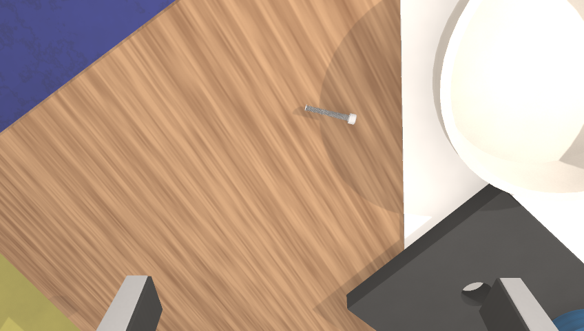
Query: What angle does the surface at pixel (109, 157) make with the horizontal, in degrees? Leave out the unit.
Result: 0
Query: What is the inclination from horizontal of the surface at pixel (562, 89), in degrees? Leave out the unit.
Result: 0
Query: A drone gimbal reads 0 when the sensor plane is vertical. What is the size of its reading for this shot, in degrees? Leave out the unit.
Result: 66
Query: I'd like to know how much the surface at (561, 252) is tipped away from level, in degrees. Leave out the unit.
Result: 0
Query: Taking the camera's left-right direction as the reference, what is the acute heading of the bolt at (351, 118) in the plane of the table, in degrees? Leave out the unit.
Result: 13
